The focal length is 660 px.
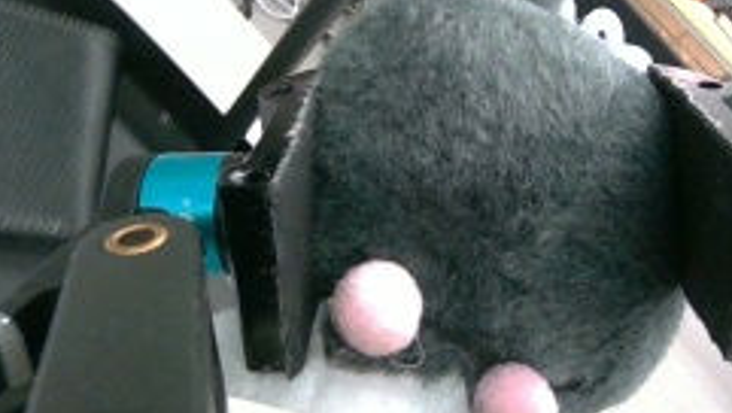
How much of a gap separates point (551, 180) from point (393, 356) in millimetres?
34

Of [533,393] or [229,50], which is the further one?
[229,50]

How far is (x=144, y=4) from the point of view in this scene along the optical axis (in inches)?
13.86

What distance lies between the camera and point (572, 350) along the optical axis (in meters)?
0.096

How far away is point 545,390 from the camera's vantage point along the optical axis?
9.3 centimetres

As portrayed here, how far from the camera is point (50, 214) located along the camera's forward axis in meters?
0.238

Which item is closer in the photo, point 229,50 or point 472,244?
point 472,244

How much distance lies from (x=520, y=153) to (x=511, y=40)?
0.055 ft

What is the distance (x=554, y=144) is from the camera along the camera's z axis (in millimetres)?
93

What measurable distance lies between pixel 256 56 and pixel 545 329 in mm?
322

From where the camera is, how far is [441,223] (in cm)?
9.6

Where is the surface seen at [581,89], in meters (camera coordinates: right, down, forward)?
(0.032, -0.017, 0.094)

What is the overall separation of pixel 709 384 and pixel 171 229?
5.914 ft

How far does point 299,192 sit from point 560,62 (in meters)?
0.042

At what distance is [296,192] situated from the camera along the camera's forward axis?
9.2 cm

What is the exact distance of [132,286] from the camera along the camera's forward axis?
7.0 centimetres

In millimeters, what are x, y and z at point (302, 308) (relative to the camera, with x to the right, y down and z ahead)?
(-9, 14, 96)

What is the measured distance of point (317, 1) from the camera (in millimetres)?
216

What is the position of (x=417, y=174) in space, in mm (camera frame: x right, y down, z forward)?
(8, -5, 96)

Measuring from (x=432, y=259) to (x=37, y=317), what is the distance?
5.0cm
